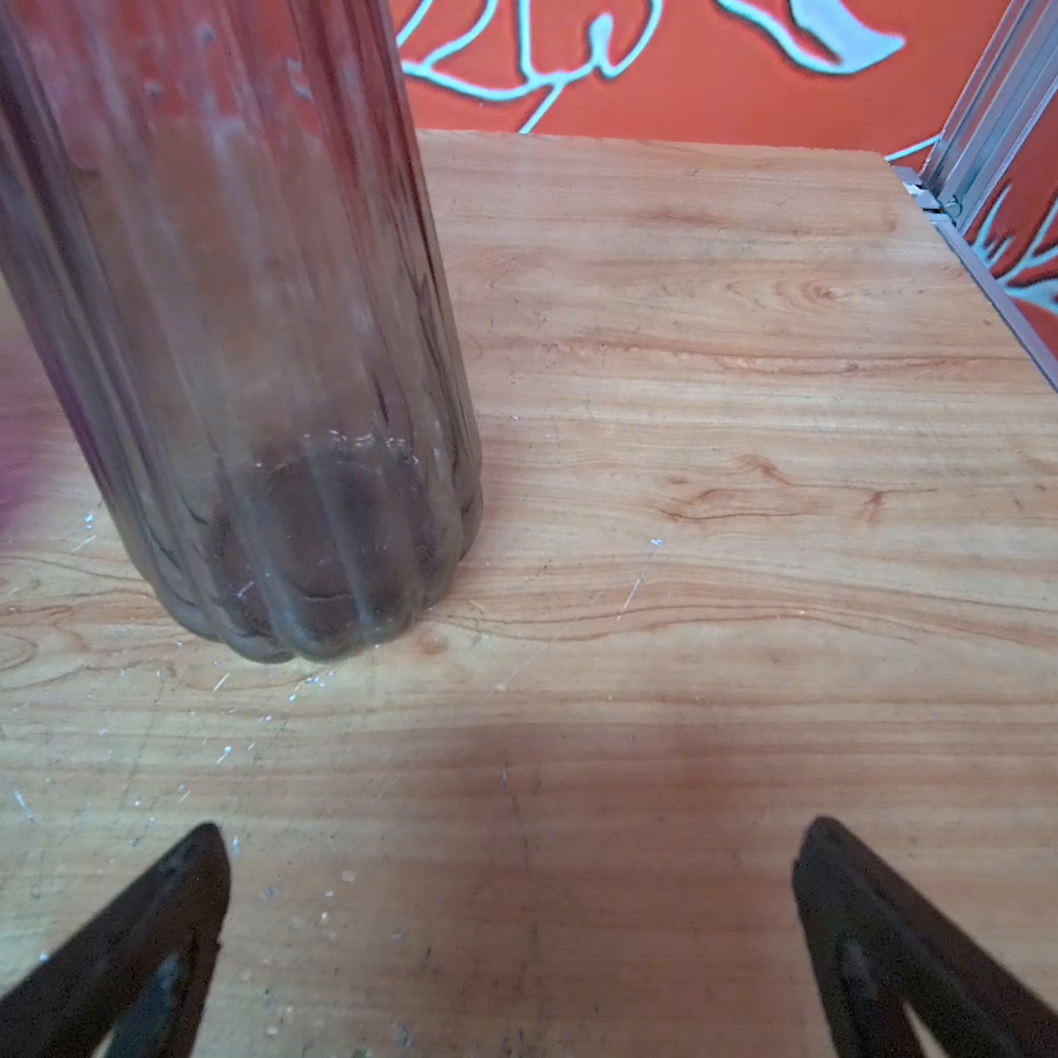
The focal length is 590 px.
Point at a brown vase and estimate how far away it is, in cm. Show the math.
Pixel: (236, 322)
Edge pixels: (34, 346), (441, 259)
Span in pixels = √((441 - 34)² + (346 - 259)²) = 416 px
Actual span ≈ 7.8 cm
Distance = focal length · actual span / span in pixels = 590 · 7.8 / 416 = 11.1 cm
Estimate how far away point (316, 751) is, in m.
0.165
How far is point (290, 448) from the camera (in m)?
0.125
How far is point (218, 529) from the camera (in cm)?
14.0
